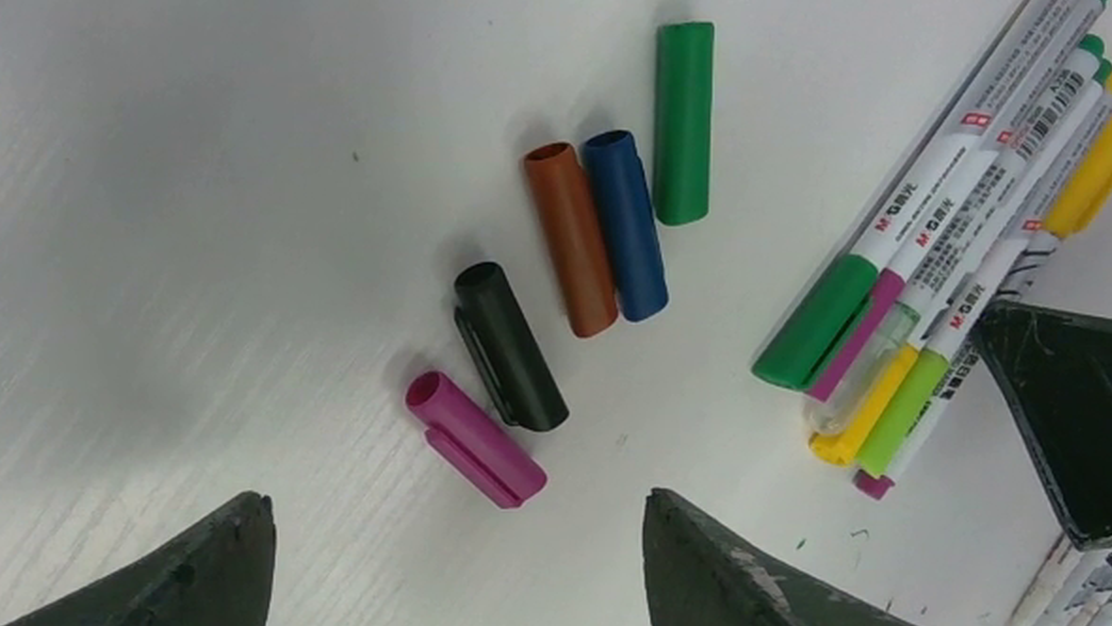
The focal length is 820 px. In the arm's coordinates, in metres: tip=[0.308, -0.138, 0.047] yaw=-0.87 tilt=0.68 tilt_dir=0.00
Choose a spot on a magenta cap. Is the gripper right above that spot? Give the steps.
Magenta cap: pixel (468, 436)
Spot straight below the gripper: (380, 435)
Gap right in the image ≈ 0.017 m
Gap up in the image ≈ 0.000 m
Image right, in the arm's axes = (cos(yaw), sin(yaw)) = (cos(-0.87), sin(-0.87)) = (0.645, -0.764)
Image up, in the arm's axes = (-sin(yaw), cos(yaw)) = (0.764, 0.645)
Move = gap right * image right + gap up * image up = 0.017 * (0.645, -0.764) + 0.000 * (0.764, 0.645) = (0.011, -0.013) m
Target = tip + move = (0.308, -0.138) + (0.011, -0.013) = (0.319, -0.151) m
Distance to move = sqrt(0.011^2 + (-0.013)^2) = 0.017 m
Lined up (within 0.02 m)? 0.017 < 0.02, so yes
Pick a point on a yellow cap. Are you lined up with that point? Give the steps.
Yellow cap: pixel (834, 449)
Spot straight below the gripper: (380, 435)
Gap right in the image ≈ 0.141 m
Gap up in the image ≈ -0.031 m
Image right, in the arm's axes = (cos(yaw), sin(yaw)) = (cos(-0.87), sin(-0.87)) = (0.645, -0.764)
Image up, in the arm's axes = (-sin(yaw), cos(yaw)) = (0.764, 0.645)
Move = gap right * image right + gap up * image up = 0.141 * (0.645, -0.764) + (-0.031) * (0.764, 0.645) = (0.067, -0.128) m
Target = tip + move = (0.308, -0.138) + (0.067, -0.128) = (0.375, -0.266) m
Distance to move = sqrt(0.067^2 + (-0.128)^2) = 0.144 m
Lined up (within 0.02 m)? 0.144 >= 0.02, so no
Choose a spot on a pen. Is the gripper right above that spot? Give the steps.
Pen: pixel (950, 261)
Spot straight below the gripper: (380, 435)
Gap right in the image ≈ 0.171 m
Gap up in the image ≈ 0.024 m
Image right, in the arm's axes = (cos(yaw), sin(yaw)) = (cos(-0.87), sin(-0.87)) = (0.645, -0.764)
Image up, in the arm's axes = (-sin(yaw), cos(yaw)) = (0.764, 0.645)
Move = gap right * image right + gap up * image up = 0.171 * (0.645, -0.764) + 0.024 * (0.764, 0.645) = (0.129, -0.115) m
Target = tip + move = (0.308, -0.138) + (0.129, -0.115) = (0.437, -0.253) m
Distance to move = sqrt(0.129^2 + (-0.115)^2) = 0.173 m
Lined up (within 0.02 m)? 0.173 >= 0.02, so no
